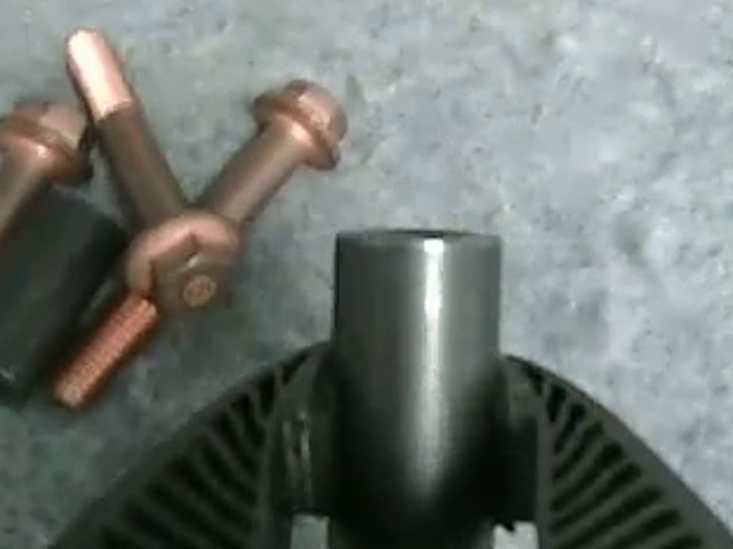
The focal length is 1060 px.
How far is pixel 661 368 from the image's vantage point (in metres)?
0.198

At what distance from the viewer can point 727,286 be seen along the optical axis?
208mm

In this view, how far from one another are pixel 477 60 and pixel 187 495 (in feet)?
0.508

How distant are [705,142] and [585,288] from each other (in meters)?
0.049

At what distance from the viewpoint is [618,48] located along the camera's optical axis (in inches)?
9.40

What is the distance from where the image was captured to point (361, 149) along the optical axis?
0.723 ft

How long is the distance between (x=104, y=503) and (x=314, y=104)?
0.123 m

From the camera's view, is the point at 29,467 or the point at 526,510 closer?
the point at 526,510

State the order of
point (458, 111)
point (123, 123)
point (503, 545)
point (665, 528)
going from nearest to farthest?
point (665, 528), point (503, 545), point (123, 123), point (458, 111)

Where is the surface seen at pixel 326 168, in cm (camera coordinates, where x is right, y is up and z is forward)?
(-0.8, 2.1, 21.6)

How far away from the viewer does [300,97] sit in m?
0.209

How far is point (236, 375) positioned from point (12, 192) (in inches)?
2.09

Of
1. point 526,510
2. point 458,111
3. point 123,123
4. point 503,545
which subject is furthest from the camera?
point 458,111

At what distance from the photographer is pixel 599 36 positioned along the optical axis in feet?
0.788

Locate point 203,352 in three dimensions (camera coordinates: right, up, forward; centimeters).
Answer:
(-2.9, -1.4, 19.6)

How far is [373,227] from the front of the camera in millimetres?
211

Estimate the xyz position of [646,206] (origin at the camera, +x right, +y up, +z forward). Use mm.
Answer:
(58, 14, 217)

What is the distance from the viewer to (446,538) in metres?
0.122

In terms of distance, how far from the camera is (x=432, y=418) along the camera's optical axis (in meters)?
0.118

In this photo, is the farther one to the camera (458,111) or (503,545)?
(458,111)

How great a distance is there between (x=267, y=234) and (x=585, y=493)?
116mm

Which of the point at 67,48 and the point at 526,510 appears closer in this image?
the point at 526,510
